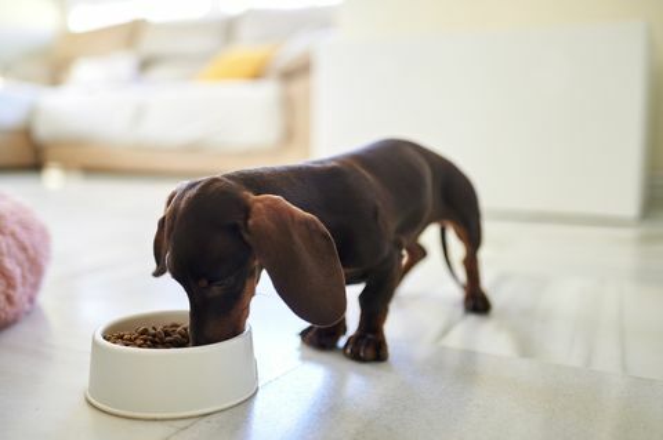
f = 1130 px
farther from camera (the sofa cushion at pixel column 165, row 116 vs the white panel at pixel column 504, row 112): The sofa cushion.
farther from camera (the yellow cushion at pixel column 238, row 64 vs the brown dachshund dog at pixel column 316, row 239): The yellow cushion.
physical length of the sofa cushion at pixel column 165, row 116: 0.73 m.
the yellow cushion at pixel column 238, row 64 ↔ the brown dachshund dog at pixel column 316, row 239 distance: 2.34 m.
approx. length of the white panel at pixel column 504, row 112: 0.69 m.
